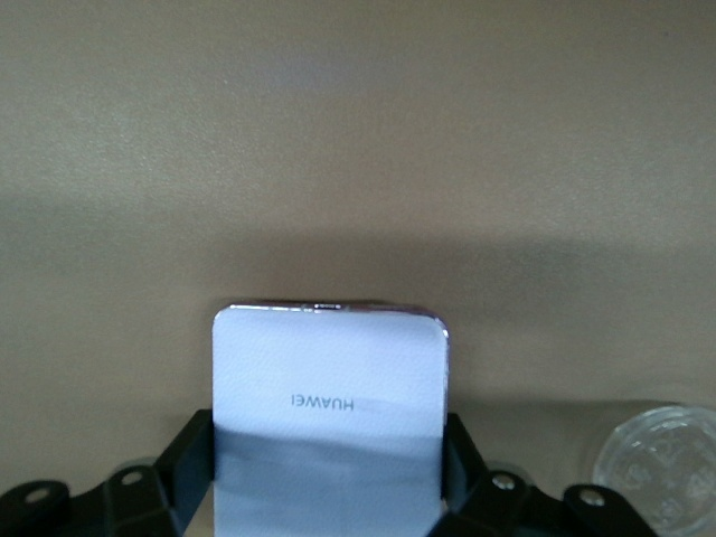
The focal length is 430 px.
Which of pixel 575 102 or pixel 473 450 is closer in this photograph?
pixel 473 450

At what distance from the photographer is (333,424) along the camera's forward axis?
13.4 centimetres

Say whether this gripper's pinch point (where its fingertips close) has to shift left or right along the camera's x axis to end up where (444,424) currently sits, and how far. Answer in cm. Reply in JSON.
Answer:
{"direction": "right", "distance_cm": 3.7}

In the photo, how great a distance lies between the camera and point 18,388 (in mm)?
153

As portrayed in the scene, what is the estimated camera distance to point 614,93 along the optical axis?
6.00 inches

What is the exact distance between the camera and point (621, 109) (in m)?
0.153

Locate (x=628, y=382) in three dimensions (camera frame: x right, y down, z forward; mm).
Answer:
(103, 43, 166)

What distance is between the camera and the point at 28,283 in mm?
149

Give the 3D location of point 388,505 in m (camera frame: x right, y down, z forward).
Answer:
(0.009, 0.073, 0.134)

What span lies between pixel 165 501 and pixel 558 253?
0.145 metres

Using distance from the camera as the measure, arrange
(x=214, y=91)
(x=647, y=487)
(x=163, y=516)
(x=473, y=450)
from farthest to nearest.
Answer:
1. (x=647, y=487)
2. (x=214, y=91)
3. (x=473, y=450)
4. (x=163, y=516)

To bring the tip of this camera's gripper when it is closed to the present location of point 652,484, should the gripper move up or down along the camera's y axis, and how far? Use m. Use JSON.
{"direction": "down", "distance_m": 0.027}

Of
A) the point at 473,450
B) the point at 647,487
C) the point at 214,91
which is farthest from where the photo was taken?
the point at 647,487

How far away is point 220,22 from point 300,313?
100 millimetres

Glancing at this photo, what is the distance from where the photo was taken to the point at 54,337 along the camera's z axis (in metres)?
0.152

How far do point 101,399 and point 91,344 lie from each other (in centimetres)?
2.1

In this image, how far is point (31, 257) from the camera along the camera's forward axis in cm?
14.8

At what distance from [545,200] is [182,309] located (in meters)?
0.135

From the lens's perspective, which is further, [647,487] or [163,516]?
[647,487]

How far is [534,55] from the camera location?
149mm

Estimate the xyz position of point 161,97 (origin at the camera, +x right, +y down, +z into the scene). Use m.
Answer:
(-0.067, -0.058, 0.145)

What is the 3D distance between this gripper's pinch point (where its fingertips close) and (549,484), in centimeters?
8.9

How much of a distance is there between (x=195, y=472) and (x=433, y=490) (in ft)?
0.240

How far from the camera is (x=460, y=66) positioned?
0.148 meters

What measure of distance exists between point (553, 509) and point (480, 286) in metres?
0.075

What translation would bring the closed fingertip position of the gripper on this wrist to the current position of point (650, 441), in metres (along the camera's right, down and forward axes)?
(0.126, 0.008, 0.006)

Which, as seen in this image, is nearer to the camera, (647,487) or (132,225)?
(132,225)
